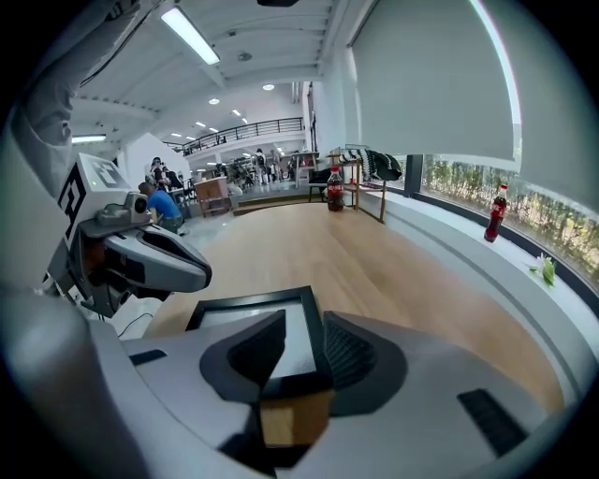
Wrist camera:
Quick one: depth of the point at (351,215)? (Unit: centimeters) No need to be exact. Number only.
47
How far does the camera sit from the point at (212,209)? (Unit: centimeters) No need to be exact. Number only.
292
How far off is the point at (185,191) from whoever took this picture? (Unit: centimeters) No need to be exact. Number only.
320
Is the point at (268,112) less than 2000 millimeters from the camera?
No
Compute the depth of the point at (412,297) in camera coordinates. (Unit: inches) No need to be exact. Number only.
6
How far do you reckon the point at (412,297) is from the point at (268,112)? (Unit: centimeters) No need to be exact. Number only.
670
